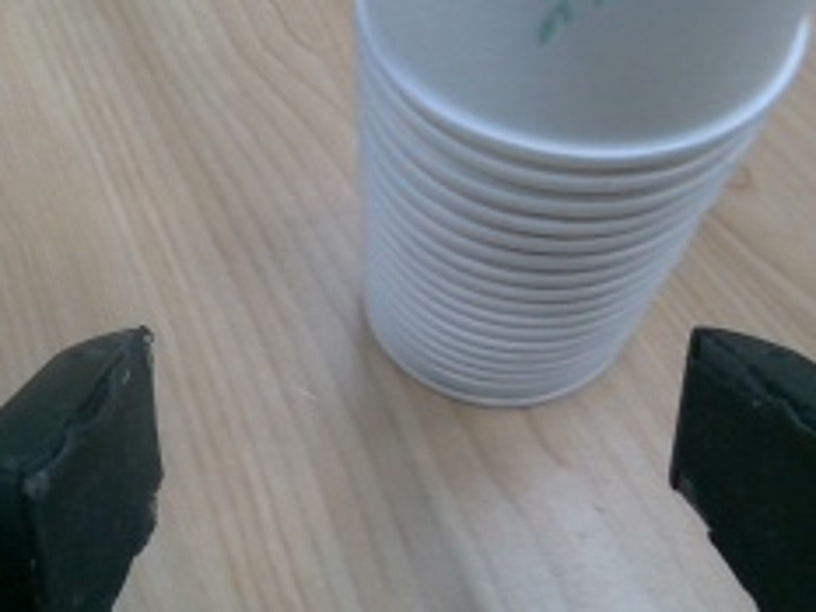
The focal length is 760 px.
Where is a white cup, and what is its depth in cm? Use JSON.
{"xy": [565, 61], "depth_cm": 9.8}
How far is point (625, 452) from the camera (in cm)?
18.5
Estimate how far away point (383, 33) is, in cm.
11.6
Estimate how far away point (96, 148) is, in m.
0.23
